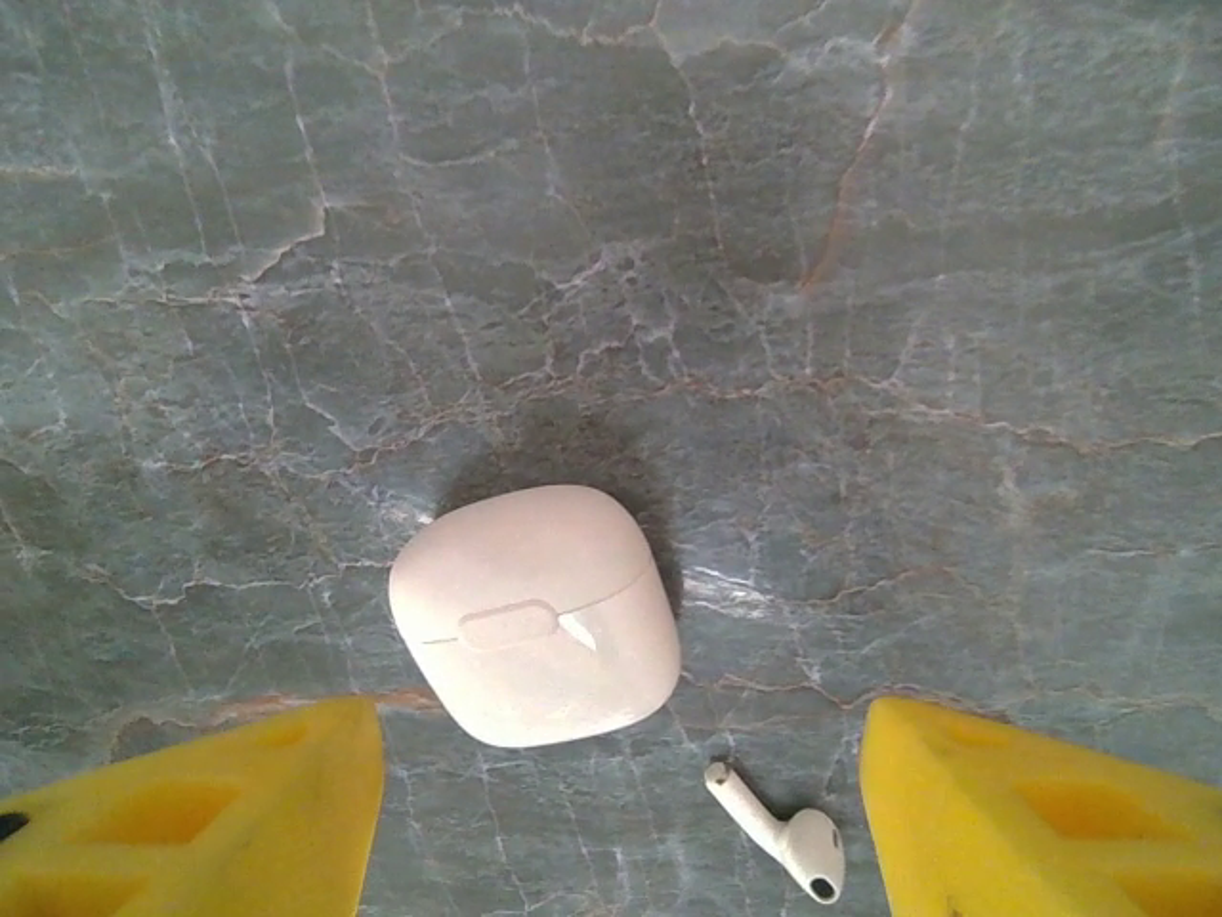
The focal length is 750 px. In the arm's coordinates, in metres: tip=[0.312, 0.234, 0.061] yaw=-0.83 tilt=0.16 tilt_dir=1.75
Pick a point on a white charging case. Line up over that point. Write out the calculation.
White charging case: pixel (537, 614)
Where the gripper would land: (645, 613)
Offset right in the image: about -0.016 m
Offset up in the image: about 0.001 m
Image right, in the arm's axes = (cos(yaw), sin(yaw)) = (cos(-0.83), sin(-0.83)) = (0.675, -0.738)
Image up, in the arm's axes = (-sin(yaw), cos(yaw)) = (0.738, 0.675)
Move = offset right * image right + offset up * image up = -0.016 * (0.675, -0.738) + 0.001 * (0.738, 0.675) = (-0.010, 0.012) m
Target = tip + move = (0.312, 0.234) + (-0.010, 0.012) = (0.302, 0.246) m
Length of the move = sqrt((-0.010)^2 + 0.012^2) = 0.016 m
Lined up to begin with (within 0.02 m)? 0.016 < 0.02, so yes
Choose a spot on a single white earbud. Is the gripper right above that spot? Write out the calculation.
Single white earbud: pixel (779, 830)
Where the gripper would land: (645, 613)
Offset right in the image: about 0.027 m
Offset up in the image: about -0.060 m
Image right, in the arm's axes = (cos(yaw), sin(yaw)) = (cos(-0.83), sin(-0.83)) = (0.675, -0.738)
Image up, in the arm's axes = (-sin(yaw), cos(yaw)) = (0.738, 0.675)
Move = offset right * image right + offset up * image up = 0.027 * (0.675, -0.738) + (-0.060) * (0.738, 0.675) = (-0.026, -0.060) m
Target = tip + move = (0.312, 0.234) + (-0.026, -0.060) = (0.286, 0.174) m
Length of the move = sqrt((-0.026)^2 + (-0.060)^2) = 0.065 m
Lined up (within 0.02 m)? 0.065 >= 0.02, so no
